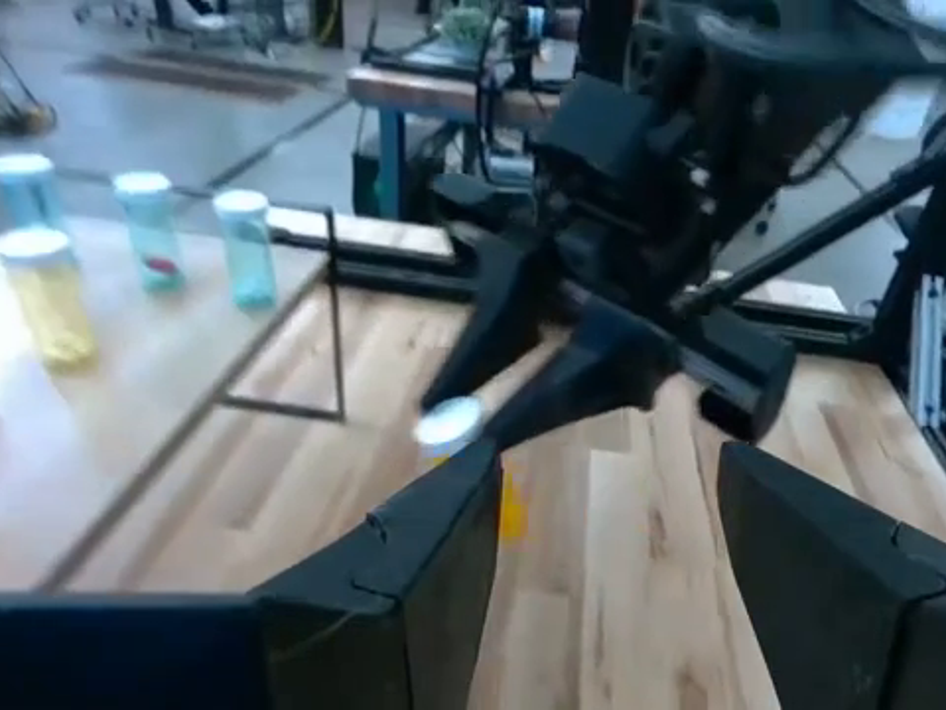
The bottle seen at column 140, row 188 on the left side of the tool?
Yep.
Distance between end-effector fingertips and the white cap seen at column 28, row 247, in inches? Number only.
11.9
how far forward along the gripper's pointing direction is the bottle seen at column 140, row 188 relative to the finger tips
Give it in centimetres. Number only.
26.1
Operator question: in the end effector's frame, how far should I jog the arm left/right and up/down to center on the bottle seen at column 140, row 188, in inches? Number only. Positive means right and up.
-9.6, 1.0
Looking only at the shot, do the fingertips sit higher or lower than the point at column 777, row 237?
Lower.
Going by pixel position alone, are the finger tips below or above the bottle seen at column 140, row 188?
Below.
